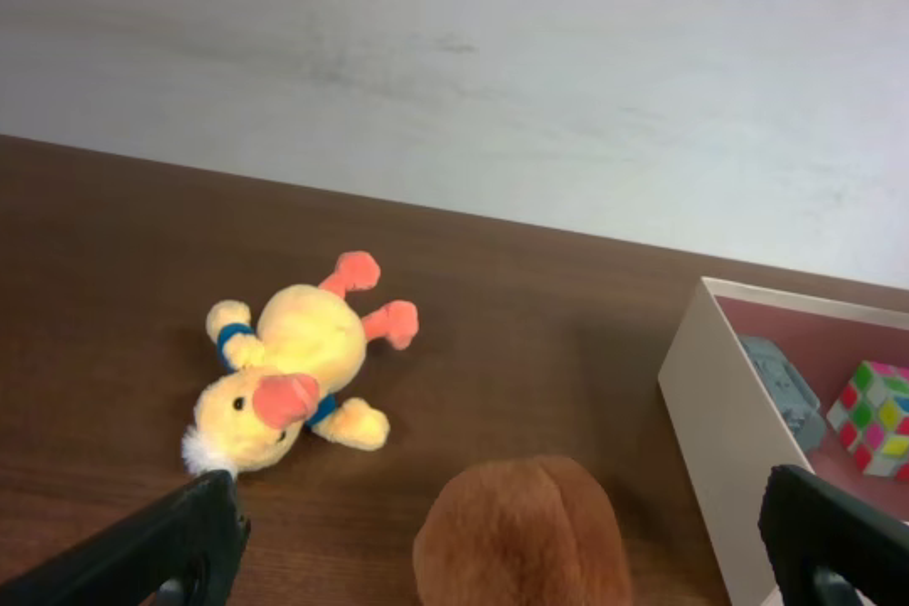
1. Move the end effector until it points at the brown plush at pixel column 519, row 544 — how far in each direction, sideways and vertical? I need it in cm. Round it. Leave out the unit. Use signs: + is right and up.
(+0, -8)
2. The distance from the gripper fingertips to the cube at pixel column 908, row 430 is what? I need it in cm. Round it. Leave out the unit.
36
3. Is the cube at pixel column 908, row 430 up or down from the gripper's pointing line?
down
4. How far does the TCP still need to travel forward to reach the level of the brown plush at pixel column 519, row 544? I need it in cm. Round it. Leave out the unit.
6
